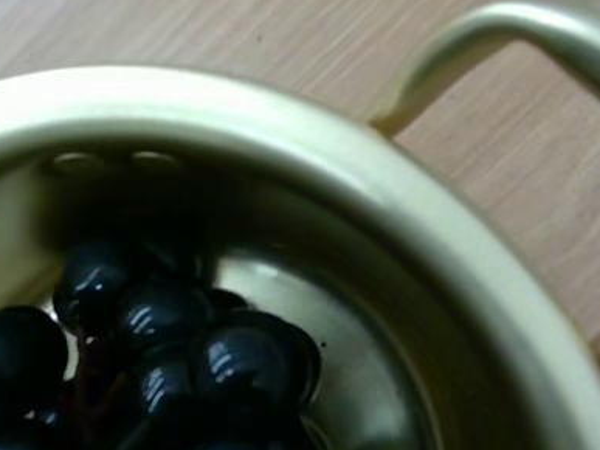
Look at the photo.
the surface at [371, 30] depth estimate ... 16.7 cm
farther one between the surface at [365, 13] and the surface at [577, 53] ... the surface at [365, 13]
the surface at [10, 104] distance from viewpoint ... 9.2 cm
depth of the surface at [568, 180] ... 15.9 cm
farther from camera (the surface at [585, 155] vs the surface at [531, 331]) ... the surface at [585, 155]
